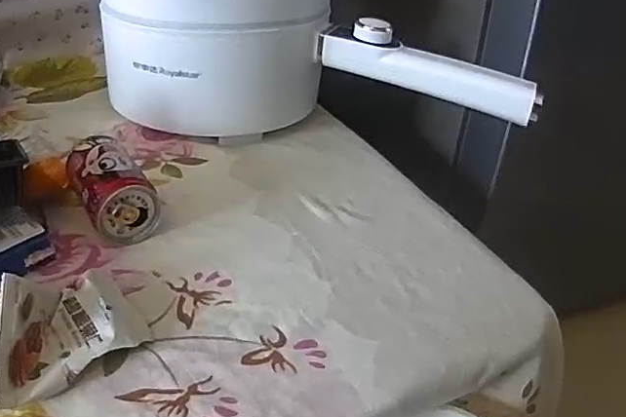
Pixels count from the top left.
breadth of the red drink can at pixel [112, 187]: 4.6 cm.
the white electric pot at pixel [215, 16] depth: 44.9 cm.
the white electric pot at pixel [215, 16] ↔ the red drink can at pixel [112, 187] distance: 17.4 cm.
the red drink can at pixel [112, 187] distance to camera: 40.1 cm.
